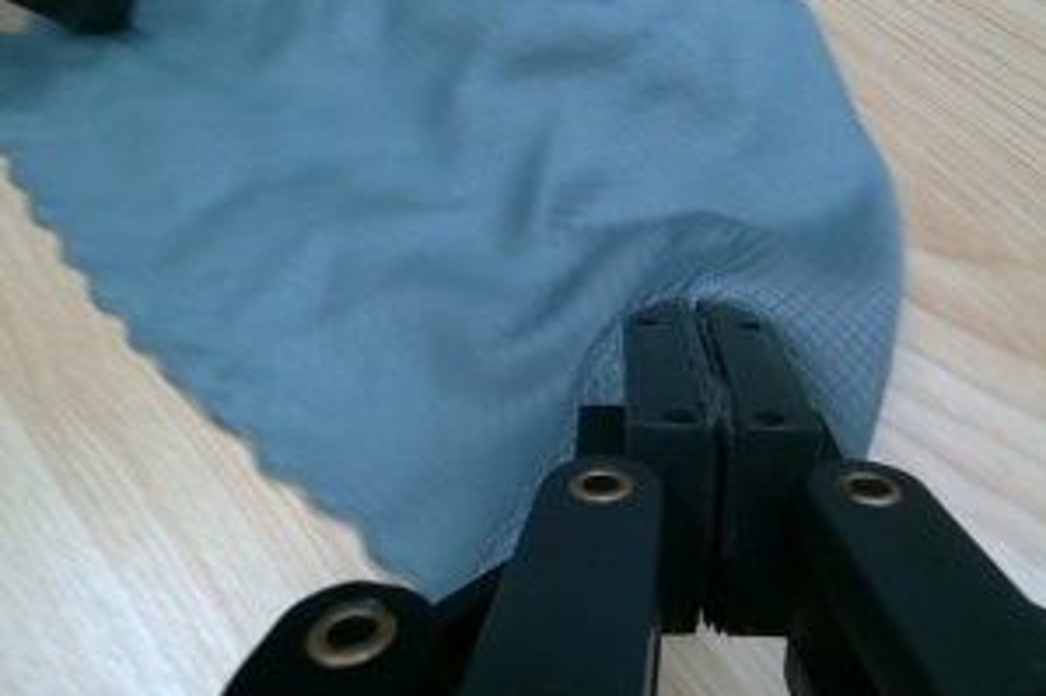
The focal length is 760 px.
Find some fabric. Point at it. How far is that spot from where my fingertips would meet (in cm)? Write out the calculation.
Where the fingertips would meet: at (688, 386), depth ≈ 11.2 cm
Fabric: at (435, 141), depth ≈ 17.1 cm
Forward = object depth - fingertip depth = 17.1 - 11.2 = 5.9 cm
Right of the fingertips ≈ -5.2 cm
Down from the fingertips ≈ -5.2 cm
Total distance = √(forward² + right² + down²) = √(5.9² + (-5.2)² + (-5.2)²) = 9.4 cm
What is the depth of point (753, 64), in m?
0.174
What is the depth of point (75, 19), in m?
0.178
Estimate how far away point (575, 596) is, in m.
0.058
